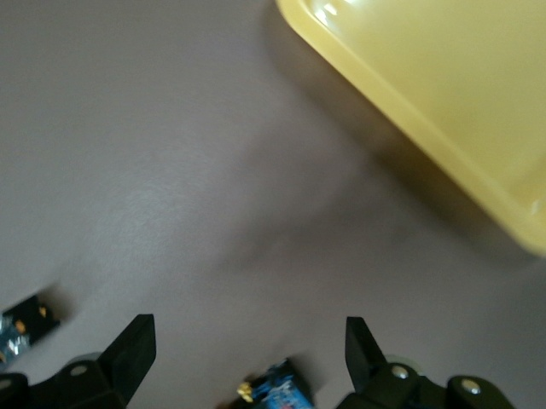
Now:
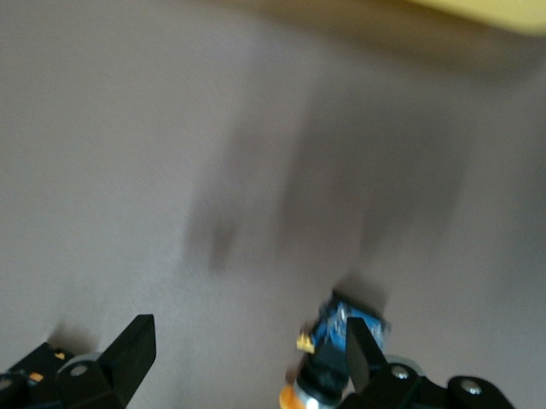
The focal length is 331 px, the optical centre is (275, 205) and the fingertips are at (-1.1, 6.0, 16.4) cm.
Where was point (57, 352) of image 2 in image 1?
[41, 306]
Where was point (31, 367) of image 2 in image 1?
[18, 316]
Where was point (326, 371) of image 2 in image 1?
out of view
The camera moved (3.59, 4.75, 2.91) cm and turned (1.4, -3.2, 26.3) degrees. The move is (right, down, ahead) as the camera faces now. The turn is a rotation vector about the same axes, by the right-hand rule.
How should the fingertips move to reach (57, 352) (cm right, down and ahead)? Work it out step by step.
Same point in image 1: (41, 306)
Lens distortion: small
Without the rotation = (41, 306) rotated by (-1.4, 3.2, -26.3) degrees = (133, 399)
Disparity in x = 133 - 57 = 76 px
Pixels from centre = 133 - 275 = -142 px
Depth = (focal length * move right - pixels from centre * move ahead) / disparity = (331 * 3.59 - (-142) * 2.91) / 76 = (1188.29 - (-413.22)) / 76 = 1601.51 / 76 = 21.1 cm
Right of the camera: about -14.0 cm
Down from the camera: about 9.5 cm
Offset = (right, down, depth) - fingertips = (-14.0, 9.5, 21.1) - (-1.1, 6.0, 16.4) = (-12.9, 3.5, 4.7) cm
Between the fingers? no
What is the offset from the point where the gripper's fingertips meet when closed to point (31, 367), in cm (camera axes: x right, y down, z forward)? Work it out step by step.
Same point in image 1: (18, 316)
Lens distortion: small
Without the rotation = (18, 316) rotated by (-1.4, 3.2, -26.3) degrees = (117, 417)
Disparity in x = 117 - 31 = 86 px
Pixels from centre = 117 - 275 = -158 px
Depth = (focal length * move right - pixels from centre * move ahead) / disparity = (331 * 3.59 - (-158) * 2.91) / 86 = (1188.29 - (-459.78)) / 86 = 1648.07 / 86 = 19.2 cm
Right of the camera: about -14.3 cm
Down from the camera: about 9.5 cm
Offset = (right, down, depth) - fingertips = (-14.3, 9.5, 19.2) - (-1.1, 6.0, 16.4) = (-13.2, 3.5, 2.8) cm
Between the fingers? no
